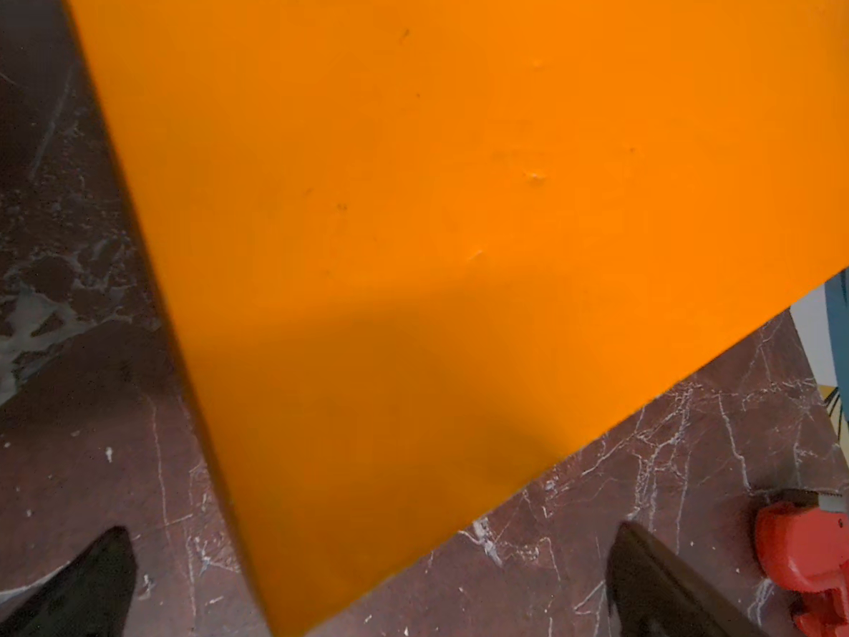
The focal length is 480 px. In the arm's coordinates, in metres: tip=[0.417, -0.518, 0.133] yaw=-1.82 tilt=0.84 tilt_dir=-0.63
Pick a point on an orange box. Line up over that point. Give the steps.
Orange box: pixel (523, 107)
Spot straight below the gripper: (371, 543)
Gap right in the image ≈ 0.037 m
Gap up in the image ≈ 0.094 m
Image right, in the arm's axes = (cos(yaw), sin(yaw)) = (cos(-1.82), sin(-1.82)) = (-0.247, -0.969)
Image up, in the arm's axes = (-sin(yaw), cos(yaw)) = (0.969, -0.247)
Move = gap right × image right + gap up × image up = 0.037 × (-0.247, -0.969) + 0.094 × (0.969, -0.247) = (0.082, -0.059) m
Goal = tip + move = (0.417, -0.518) + (0.082, -0.059) = (0.499, -0.577) m
Distance to move = √(0.082² + (-0.059)²) = 0.101 m
Lined up before the move (within 0.02 m)? 0.101 ≥ 0.02, so no
